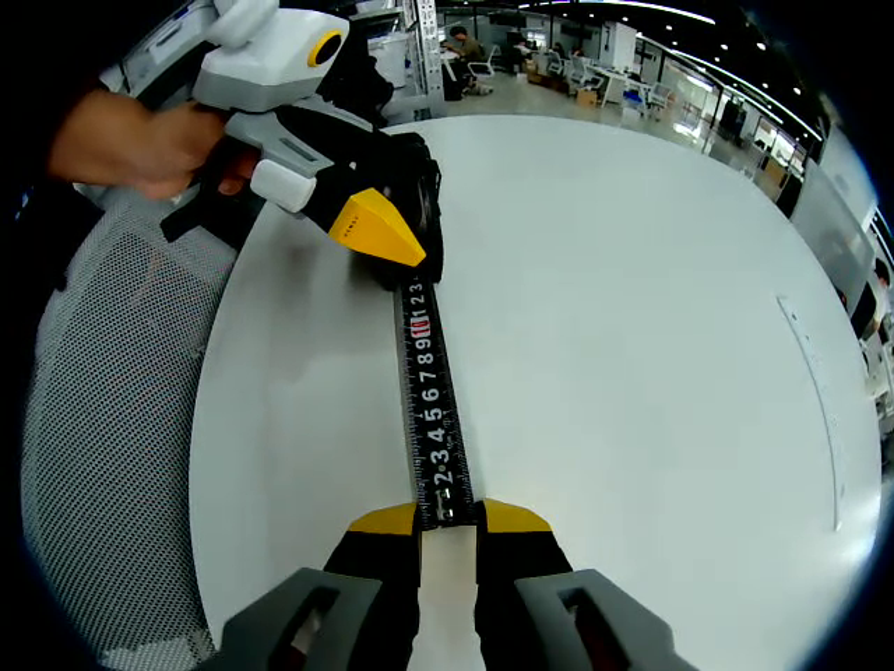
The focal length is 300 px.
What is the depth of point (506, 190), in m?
0.226
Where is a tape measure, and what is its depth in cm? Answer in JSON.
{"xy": [444, 499], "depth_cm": 10.6}
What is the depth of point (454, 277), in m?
0.184
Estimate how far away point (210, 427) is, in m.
0.147
